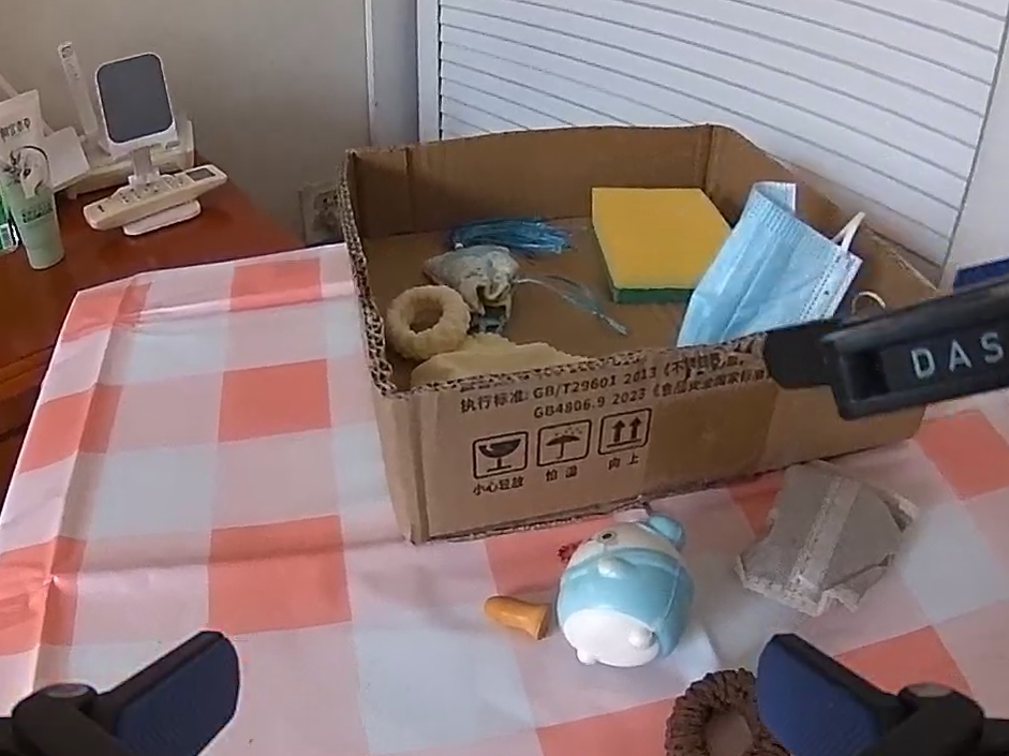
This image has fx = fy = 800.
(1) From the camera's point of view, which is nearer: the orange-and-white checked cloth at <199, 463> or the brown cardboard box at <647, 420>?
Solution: the brown cardboard box
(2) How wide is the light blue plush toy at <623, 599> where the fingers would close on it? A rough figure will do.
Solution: about 4 cm
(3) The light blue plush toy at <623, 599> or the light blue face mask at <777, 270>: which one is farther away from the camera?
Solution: the light blue face mask
